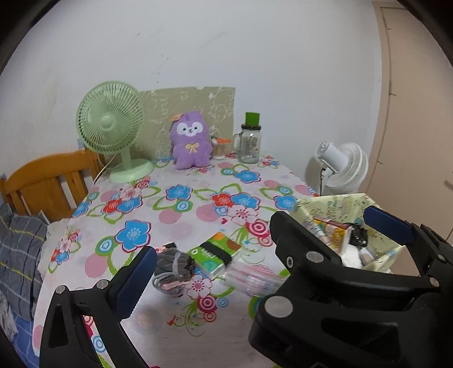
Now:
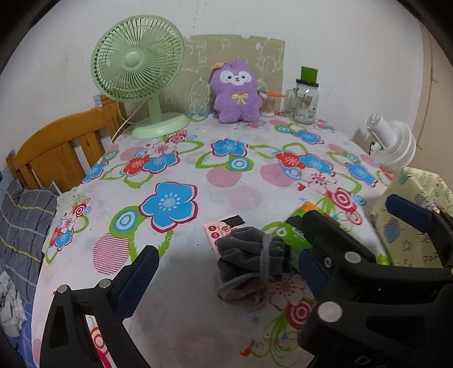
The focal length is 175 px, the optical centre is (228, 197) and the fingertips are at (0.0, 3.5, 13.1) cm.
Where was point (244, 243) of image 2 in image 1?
[166, 256]
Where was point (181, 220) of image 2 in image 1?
[140, 245]
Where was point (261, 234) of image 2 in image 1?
[176, 251]
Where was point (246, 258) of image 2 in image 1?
[166, 264]
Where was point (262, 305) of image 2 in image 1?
[180, 294]
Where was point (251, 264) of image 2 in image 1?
[169, 267]
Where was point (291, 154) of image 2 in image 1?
[225, 194]
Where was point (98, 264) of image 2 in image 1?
[88, 274]
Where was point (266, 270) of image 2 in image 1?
[176, 271]
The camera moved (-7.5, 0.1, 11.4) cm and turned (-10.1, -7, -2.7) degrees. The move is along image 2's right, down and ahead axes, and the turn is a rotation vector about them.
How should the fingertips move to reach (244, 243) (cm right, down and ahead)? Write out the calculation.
In image 1: (166, 256)
Lens distortion: too large to triangulate
Estimated depth: about 13.4 cm
Right of the camera = (x - centre x) * depth / focal length = (244 - 228) * 13.4 / 175 = 1.2 cm
Down from the camera = (y - centre y) * depth / focal length = (243 - 197) * 13.4 / 175 = 3.5 cm
Offset = (right, down, depth) - fingertips = (1.2, 3.5, 13.4) - (0.0, 3.5, 13.1) = (1.2, 0.0, 0.3) cm
Between the fingers? yes
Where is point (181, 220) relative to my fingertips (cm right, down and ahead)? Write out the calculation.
In image 1: (140, 245)
Lens distortion: too large to triangulate
Estimated depth: about 20.7 cm
Right of the camera: about -5.8 cm
Down from the camera: about 2.7 cm
Offset = (right, down, depth) - fingertips = (-5.8, 2.7, 20.7) - (0.0, 3.5, 13.1) = (-5.8, -0.8, 7.6) cm
Between the fingers? no
